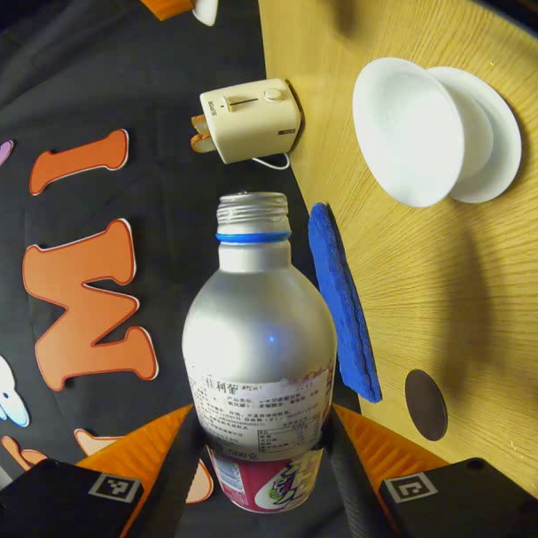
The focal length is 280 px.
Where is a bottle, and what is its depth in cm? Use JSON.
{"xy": [261, 338], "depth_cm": 8.2}
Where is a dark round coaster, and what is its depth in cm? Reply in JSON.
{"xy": [422, 391], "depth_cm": 23.9}
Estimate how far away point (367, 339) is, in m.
0.377
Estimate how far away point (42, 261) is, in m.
0.476
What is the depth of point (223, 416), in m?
0.088
